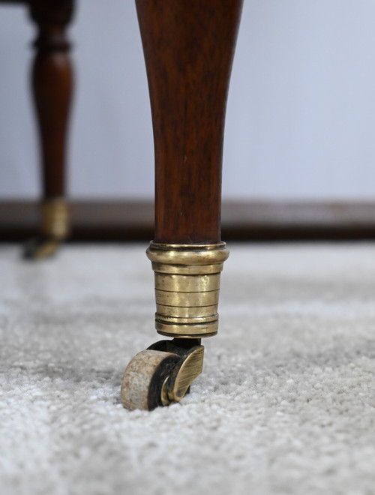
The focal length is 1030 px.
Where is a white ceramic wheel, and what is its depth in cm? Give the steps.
Location: (146, 379)
Edge pixels: (128, 409), (163, 352)
Span in pixels = sqrt((163 - 128)^2 + (409 - 352)^2) = 67 px
Real span: about 2.8 cm
Distance from the camera = focal length * real span / span in pixels = 1030 * 2.8 / 67 = 43.0 cm
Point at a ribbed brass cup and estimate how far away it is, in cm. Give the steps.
Location: (187, 288)
Edge pixels: (186, 337), (187, 244)
Span in pixels = sqrt((187 - 186)^2 + (337 - 244)^2) = 93 px
Real span: about 4.0 cm
Distance from the camera = focal length * real span / span in pixels = 1030 * 4.0 / 93 = 44.3 cm
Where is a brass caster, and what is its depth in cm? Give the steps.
Location: (161, 373)
Edge pixels: (122, 402), (201, 345)
Span in pixels = sqrt((201 - 122)^2 + (402 - 345)^2) = 97 px
Real span: about 4.1 cm
Distance from the camera = focal length * real span / span in pixels = 1030 * 4.1 / 97 = 43.5 cm
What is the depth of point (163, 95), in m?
0.446
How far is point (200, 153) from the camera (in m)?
0.446
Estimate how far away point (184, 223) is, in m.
0.448
